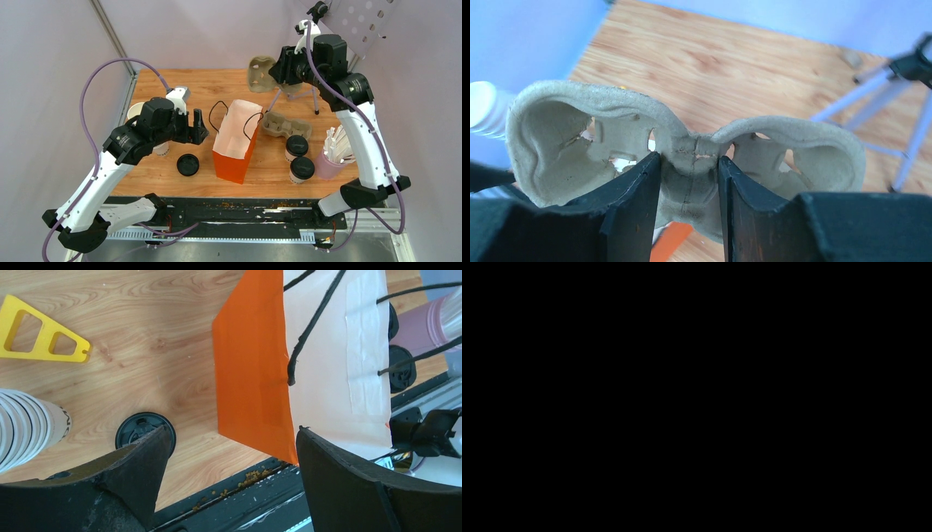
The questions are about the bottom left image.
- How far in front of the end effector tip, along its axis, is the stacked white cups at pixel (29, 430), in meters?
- 0.044 m
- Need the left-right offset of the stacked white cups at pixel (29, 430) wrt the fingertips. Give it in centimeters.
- 20.5 cm left
